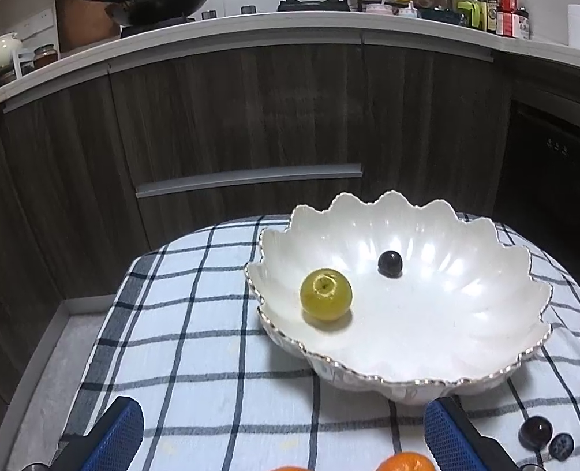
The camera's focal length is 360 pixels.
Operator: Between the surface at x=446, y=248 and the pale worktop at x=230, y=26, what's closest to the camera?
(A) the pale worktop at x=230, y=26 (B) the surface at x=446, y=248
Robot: (B) the surface at x=446, y=248
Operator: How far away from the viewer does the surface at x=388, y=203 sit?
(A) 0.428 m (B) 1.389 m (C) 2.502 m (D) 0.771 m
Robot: (A) 0.428 m
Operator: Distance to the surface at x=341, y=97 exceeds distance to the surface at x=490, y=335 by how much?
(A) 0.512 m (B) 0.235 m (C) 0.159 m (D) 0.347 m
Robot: (A) 0.512 m
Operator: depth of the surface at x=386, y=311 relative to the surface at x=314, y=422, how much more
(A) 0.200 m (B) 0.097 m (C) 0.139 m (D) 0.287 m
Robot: (B) 0.097 m
